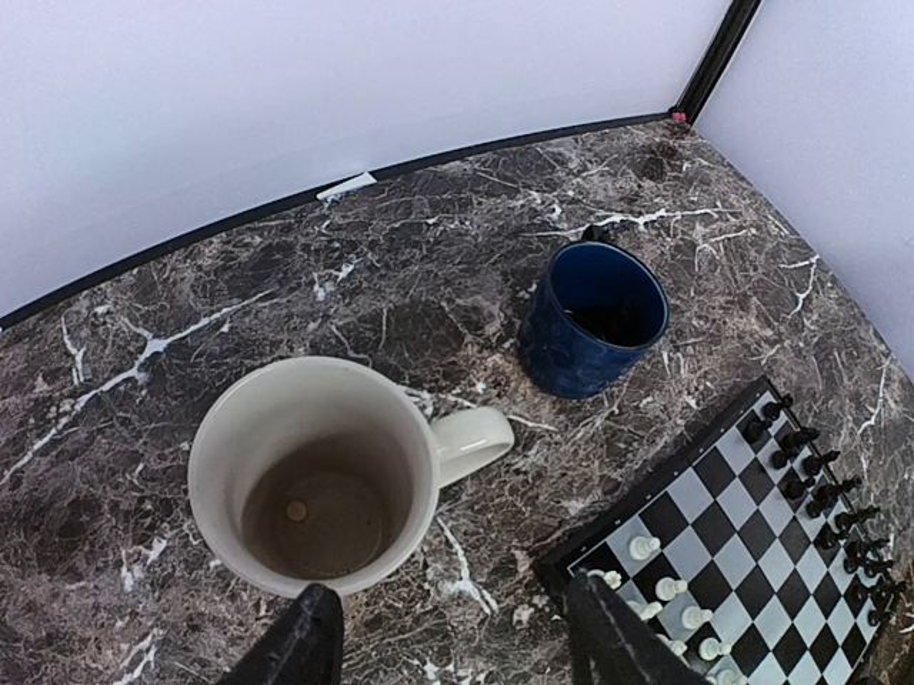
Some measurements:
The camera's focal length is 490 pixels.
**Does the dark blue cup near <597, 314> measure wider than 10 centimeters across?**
no

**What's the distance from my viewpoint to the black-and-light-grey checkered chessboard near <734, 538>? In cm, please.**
That's 29.9 centimeters.

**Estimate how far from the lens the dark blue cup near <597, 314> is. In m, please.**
About 0.370 meters.

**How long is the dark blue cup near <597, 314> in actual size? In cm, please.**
Somewhere around 11.4 centimeters.

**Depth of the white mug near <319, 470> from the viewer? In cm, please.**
Roughly 28.1 centimeters.

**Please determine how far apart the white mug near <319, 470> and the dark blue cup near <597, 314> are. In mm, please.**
Estimated: 235 millimeters.

